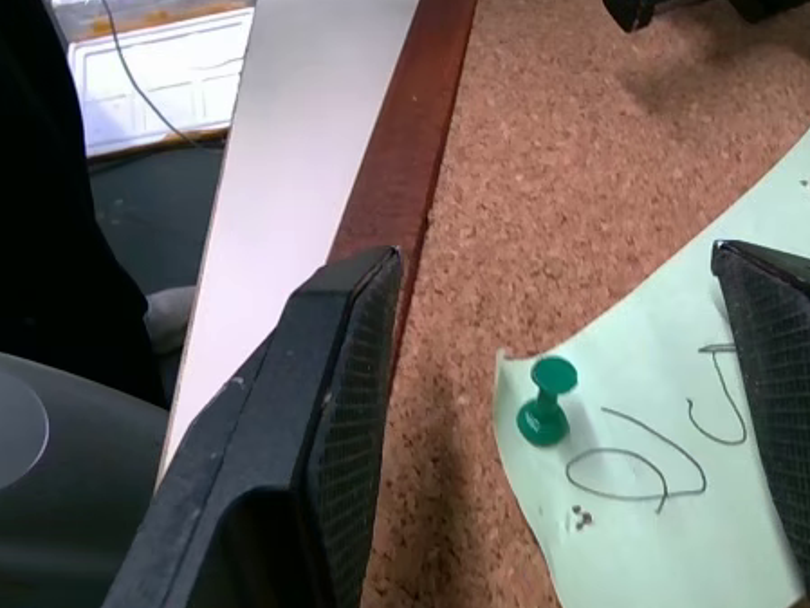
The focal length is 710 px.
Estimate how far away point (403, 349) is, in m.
0.122
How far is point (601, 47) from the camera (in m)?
0.193
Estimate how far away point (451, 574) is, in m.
0.093
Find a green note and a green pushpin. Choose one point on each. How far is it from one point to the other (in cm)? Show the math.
Green note: at (648, 509), depth ≈ 9.7 cm
Green pushpin: at (543, 426), depth ≈ 10.5 cm
Offset in the image plane ≈ 1.6 cm
Depth offset = 10.5 − 9.7 = 0.8 cm
Straight-line distance = √(offset in the image plane² + depth offset²) = √(1.6² + 0.8²) = 1.8 cm
